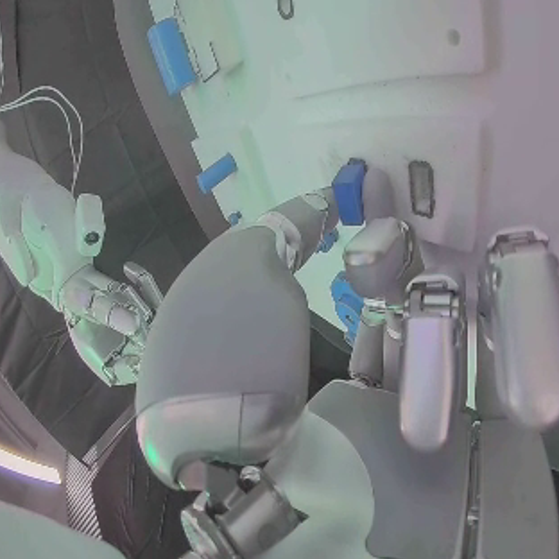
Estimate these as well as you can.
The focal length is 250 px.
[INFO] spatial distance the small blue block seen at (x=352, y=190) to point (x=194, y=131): 296 millimetres
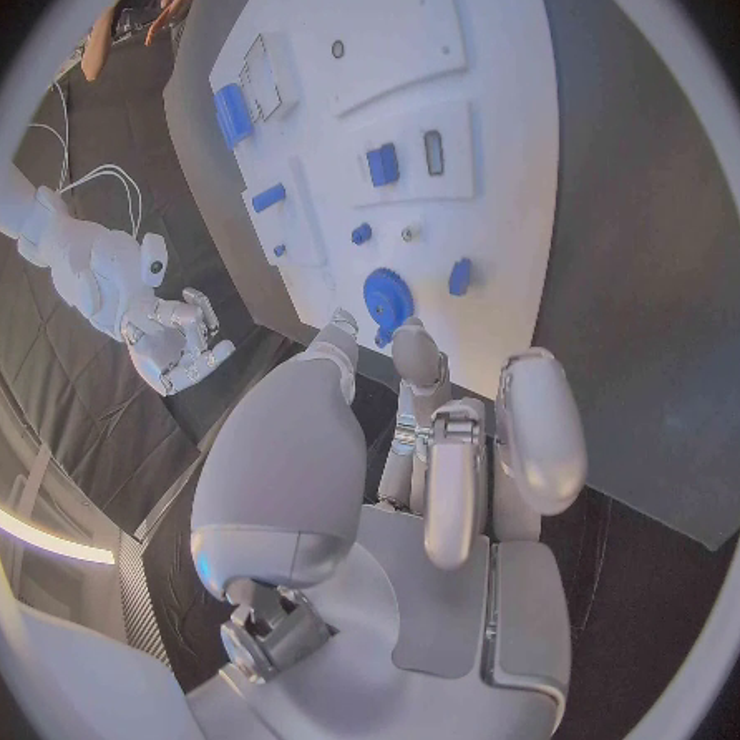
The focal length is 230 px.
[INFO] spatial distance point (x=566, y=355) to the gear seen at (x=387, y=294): 169 millimetres
